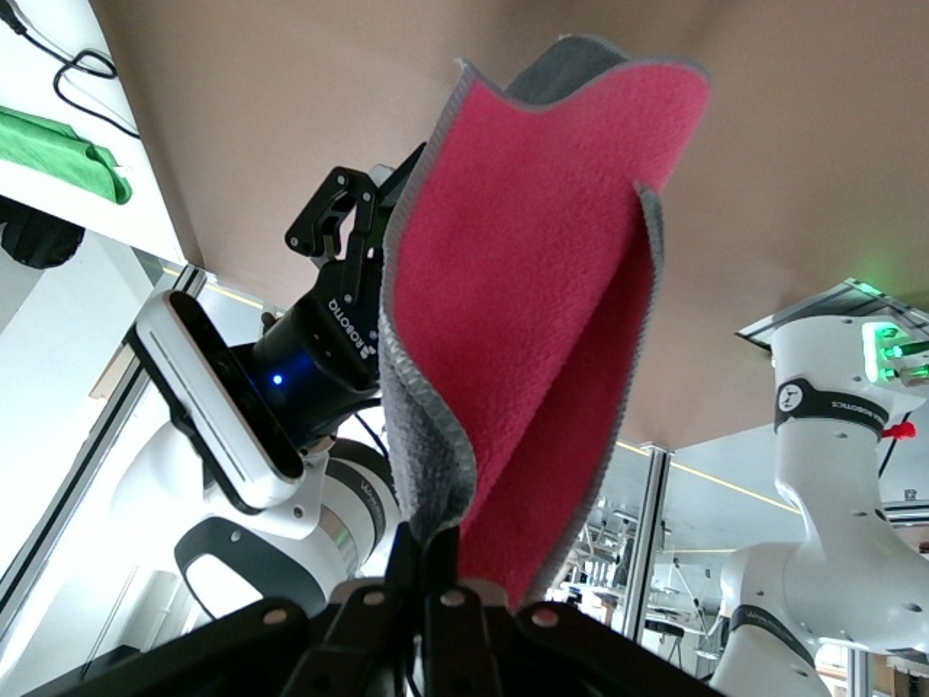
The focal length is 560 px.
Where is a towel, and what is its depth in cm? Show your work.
Pixel: (524, 240)
Opposite edges: (384, 274), (639, 343)
Apparent span = sqrt((639 - 384)**2 + (343 - 274)**2) = 264 px
Physical span ~ 9.1 cm
Depth = focal length * physical span / apparent span = 560 * 9.1 / 264 = 19.3 cm
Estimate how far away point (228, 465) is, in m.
0.30
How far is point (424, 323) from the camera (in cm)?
17.5
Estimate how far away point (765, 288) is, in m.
0.71
